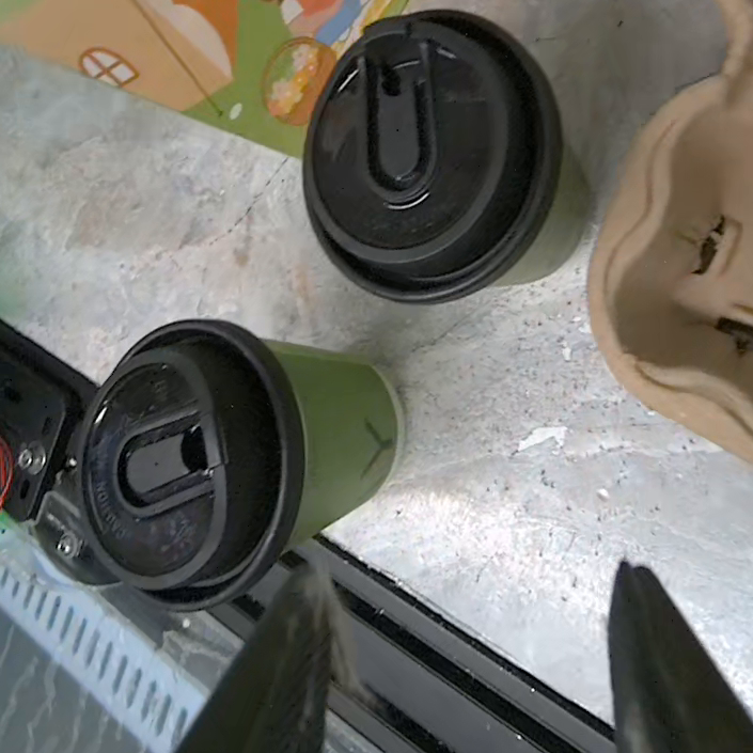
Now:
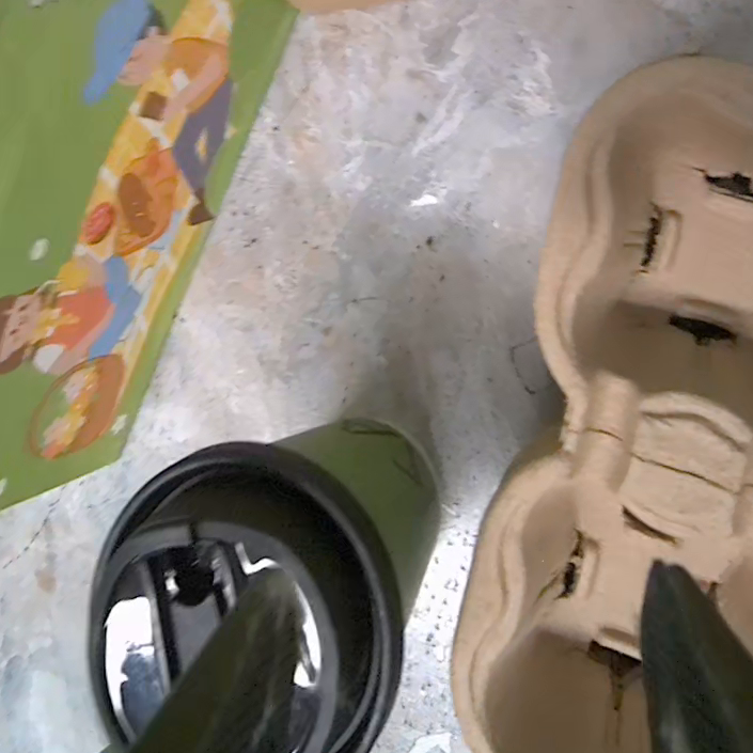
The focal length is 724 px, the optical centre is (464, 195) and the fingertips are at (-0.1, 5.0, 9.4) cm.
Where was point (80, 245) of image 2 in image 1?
out of view
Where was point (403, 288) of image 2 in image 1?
[582, 31]
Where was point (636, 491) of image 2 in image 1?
out of view
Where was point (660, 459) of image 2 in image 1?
out of view
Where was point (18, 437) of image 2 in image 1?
[257, 72]
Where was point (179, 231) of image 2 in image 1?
out of view
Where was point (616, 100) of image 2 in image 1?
out of view
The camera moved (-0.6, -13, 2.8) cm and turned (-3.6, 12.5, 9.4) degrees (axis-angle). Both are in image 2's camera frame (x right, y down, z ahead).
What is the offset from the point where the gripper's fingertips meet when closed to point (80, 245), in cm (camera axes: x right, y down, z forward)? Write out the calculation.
Match in image 1: out of view, so can't triangulate
Depth ≈ 25.2 cm
Right of the camera = (x - centre x) × depth / focal length = (80 - 464) × 25.2 / 724 = -13.4 cm
Down from the camera = (y - centre y) × depth / focal length = (245 - 195) × 25.2 / 724 = 1.7 cm
Offset = (right, down, depth) - fingertips = (-13.4, 1.7, 25.2) - (-0.1, 5.0, 9.4) = (-13.3, -3.3, 15.8) cm
Is that point where the fingertips would close? no
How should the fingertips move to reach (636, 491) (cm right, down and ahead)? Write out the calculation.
Match in image 1: out of view, so can't triangulate
Depth ≈ 20.6 cm
Right of the camera ≈ 4.9 cm
Down from the camera ≈ 7.9 cm
Offset = (right, down, depth) - fingertips = (4.9, 7.9, 20.6) - (-0.1, 5.0, 9.4) = (5.0, 2.9, 11.2) cm
Is that point where the fingertips would close? no
